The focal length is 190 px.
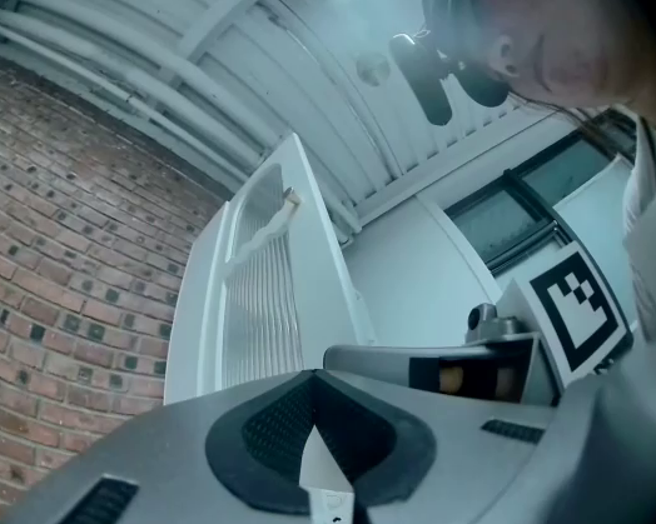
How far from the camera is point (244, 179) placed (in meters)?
1.07

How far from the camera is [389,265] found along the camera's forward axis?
1.56m

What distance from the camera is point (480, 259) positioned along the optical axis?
3.811 ft

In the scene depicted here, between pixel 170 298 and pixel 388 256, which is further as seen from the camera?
pixel 388 256

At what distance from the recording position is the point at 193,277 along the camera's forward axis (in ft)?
1.49

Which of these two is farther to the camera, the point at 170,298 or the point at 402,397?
the point at 170,298

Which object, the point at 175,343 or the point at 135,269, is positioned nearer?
the point at 175,343

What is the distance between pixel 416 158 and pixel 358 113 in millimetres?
708

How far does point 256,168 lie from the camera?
40.15 inches

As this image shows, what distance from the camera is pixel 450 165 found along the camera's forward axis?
1.50 metres

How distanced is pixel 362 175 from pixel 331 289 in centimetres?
175.2

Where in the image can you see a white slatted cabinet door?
(263, 288)

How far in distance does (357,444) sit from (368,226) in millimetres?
1892

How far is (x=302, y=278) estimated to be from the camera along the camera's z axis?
0.610ft

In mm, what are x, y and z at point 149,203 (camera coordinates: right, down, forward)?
(-728, -264, 579)

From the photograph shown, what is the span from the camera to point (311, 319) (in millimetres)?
159

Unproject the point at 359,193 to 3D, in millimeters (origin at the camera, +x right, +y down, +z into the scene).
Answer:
(318, -679, 1824)

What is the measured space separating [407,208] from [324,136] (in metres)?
0.95
